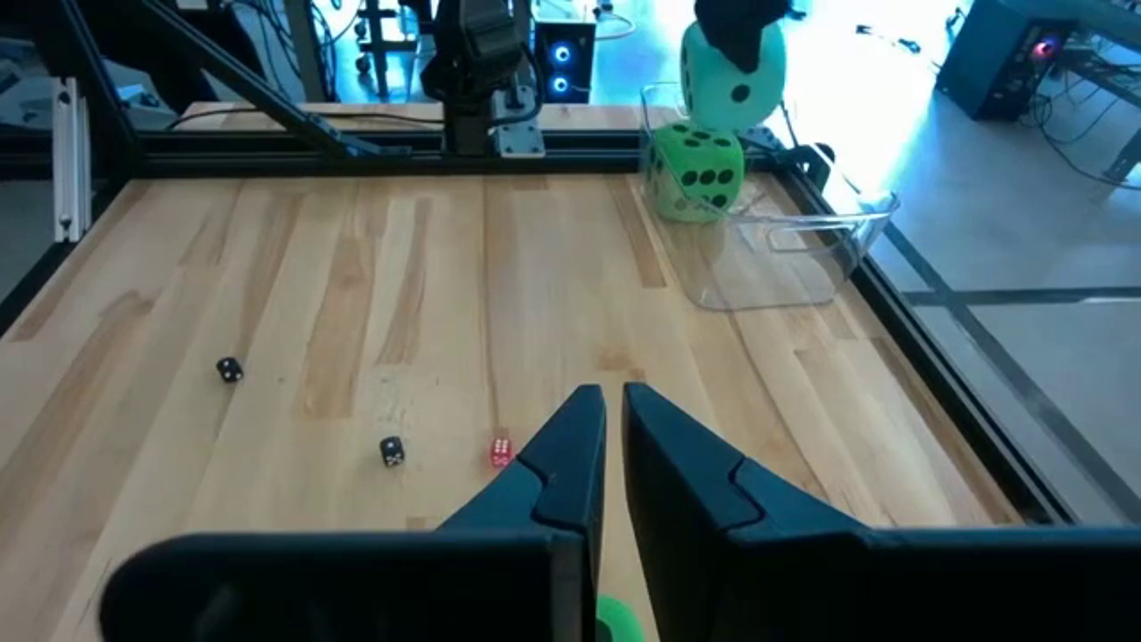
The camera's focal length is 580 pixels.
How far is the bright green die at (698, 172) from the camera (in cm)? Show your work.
Actual size ≈ 9.0 cm
Endpoints: (651, 168), (742, 177)
Apparent size = √((742 − 651)² + (177 − 168)²) = 91 px
Depth = focal length × actual size ÷ apparent size = 580 × 9.0 ÷ 91 = 57.4 cm
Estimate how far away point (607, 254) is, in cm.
56.8
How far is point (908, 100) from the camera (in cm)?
313.6
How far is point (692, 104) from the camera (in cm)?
52.5
